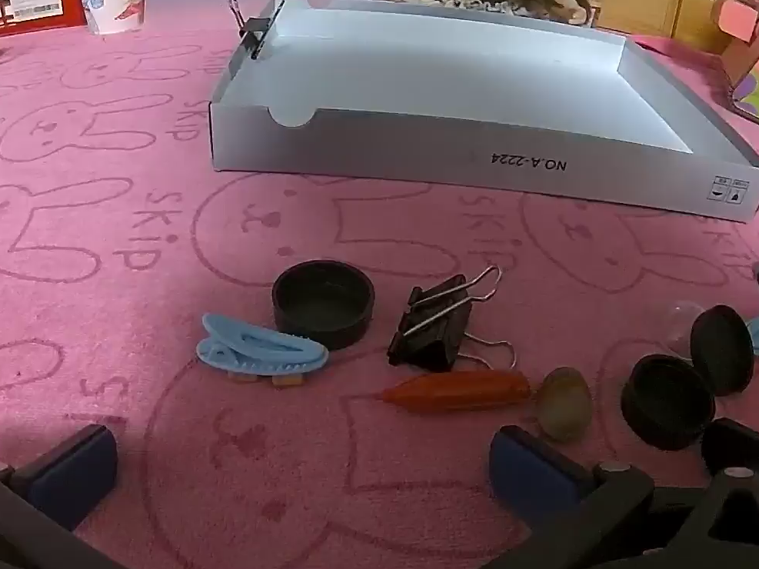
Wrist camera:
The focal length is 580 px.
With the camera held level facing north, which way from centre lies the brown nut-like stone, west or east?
east
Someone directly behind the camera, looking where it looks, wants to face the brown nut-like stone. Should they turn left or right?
right
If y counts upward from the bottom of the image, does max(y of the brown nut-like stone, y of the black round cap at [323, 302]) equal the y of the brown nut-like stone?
no
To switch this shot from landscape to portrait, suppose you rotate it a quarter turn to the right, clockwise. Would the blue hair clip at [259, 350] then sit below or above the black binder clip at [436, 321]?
above
